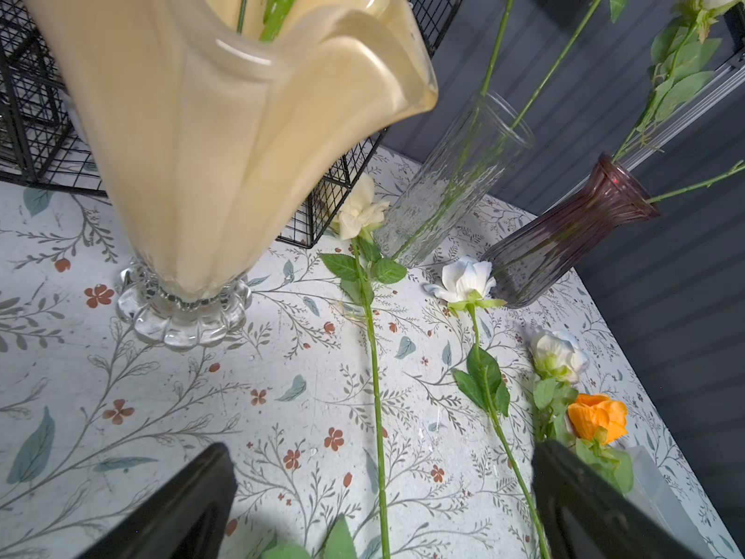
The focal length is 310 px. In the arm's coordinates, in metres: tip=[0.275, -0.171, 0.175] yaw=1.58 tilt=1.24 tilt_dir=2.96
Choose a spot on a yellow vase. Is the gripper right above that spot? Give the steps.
Yellow vase: at (220, 119)
Going straight down, the gripper lands at: (256, 518)
Offset right in the picture: about -0.073 m
Offset up in the picture: about 0.072 m
Picture right, in the arm's axes = (cos(yaw), sin(yaw)) = (cos(1.58), sin(1.58)) = (-0.009, 1.000)
Picture up, in the arm's axes = (-sin(yaw), cos(yaw)) = (-1.000, -0.009)
Move = offset right * picture right + offset up * picture up = -0.073 * (-0.009, 1.000) + 0.072 * (-1.000, -0.009) = (-0.071, -0.074) m
Goal = tip + move = (0.275, -0.171) + (-0.071, -0.074) = (0.204, -0.245) m
Length of the move = sqrt((-0.071)^2 + (-0.074)^2) = 0.103 m
Lined up (within 0.02 m)? 0.103 >= 0.02, so no
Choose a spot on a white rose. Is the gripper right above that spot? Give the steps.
White rose: at (559, 357)
Going straight down, the gripper lands at: (256, 518)
Offset right in the picture: about 0.337 m
Offset up in the picture: about 0.174 m
Picture right, in the arm's axes = (cos(yaw), sin(yaw)) = (cos(1.58), sin(1.58)) = (-0.009, 1.000)
Picture up, in the arm's axes = (-sin(yaw), cos(yaw)) = (-1.000, -0.009)
Move = offset right * picture right + offset up * picture up = 0.337 * (-0.009, 1.000) + 0.174 * (-1.000, -0.009) = (-0.177, 0.335) m
Goal = tip + move = (0.275, -0.171) + (-0.177, 0.335) = (0.098, 0.164) m
Length of the move = sqrt((-0.177)^2 + 0.335^2) = 0.379 m
Lined up (within 0.02 m)? 0.379 >= 0.02, so no
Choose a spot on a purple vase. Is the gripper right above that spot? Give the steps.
Purple vase: at (544, 249)
Going straight down, the gripper lands at: (256, 518)
Offset right in the picture: about 0.297 m
Offset up in the picture: about 0.293 m
Picture right, in the arm's axes = (cos(yaw), sin(yaw)) = (cos(1.58), sin(1.58)) = (-0.009, 1.000)
Picture up, in the arm's axes = (-sin(yaw), cos(yaw)) = (-1.000, -0.009)
Move = offset right * picture right + offset up * picture up = 0.297 * (-0.009, 1.000) + 0.293 * (-1.000, -0.009) = (-0.296, 0.294) m
Goal = tip + move = (0.275, -0.171) + (-0.296, 0.294) = (-0.021, 0.123) m
Length of the move = sqrt((-0.296)^2 + 0.294^2) = 0.417 m
Lined up (within 0.02 m)? 0.417 >= 0.02, so no
